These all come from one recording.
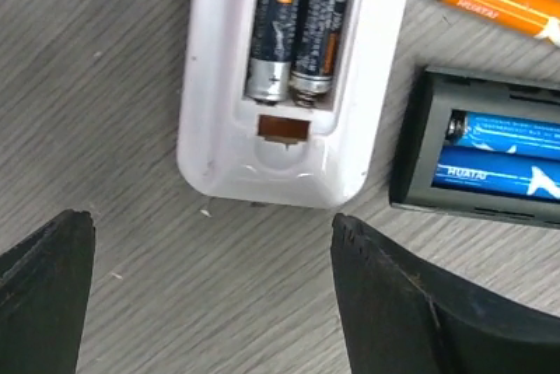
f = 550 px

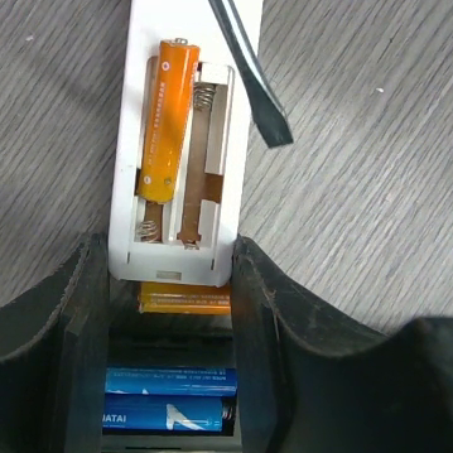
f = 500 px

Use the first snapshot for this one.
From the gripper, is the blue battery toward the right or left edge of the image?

right

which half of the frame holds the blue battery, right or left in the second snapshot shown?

left

